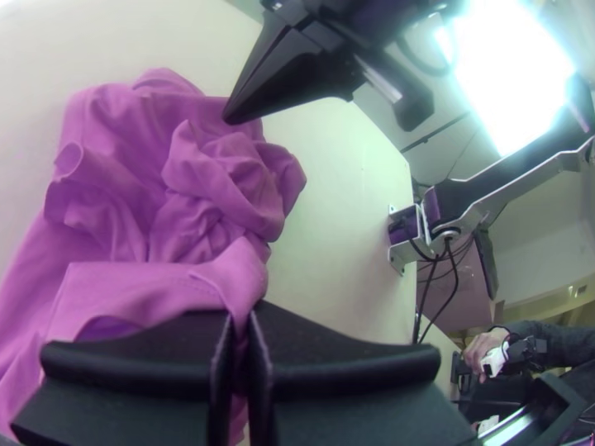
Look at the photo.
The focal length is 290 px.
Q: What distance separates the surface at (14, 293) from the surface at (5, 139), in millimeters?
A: 122 mm
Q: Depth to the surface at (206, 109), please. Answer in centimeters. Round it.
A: 21 cm
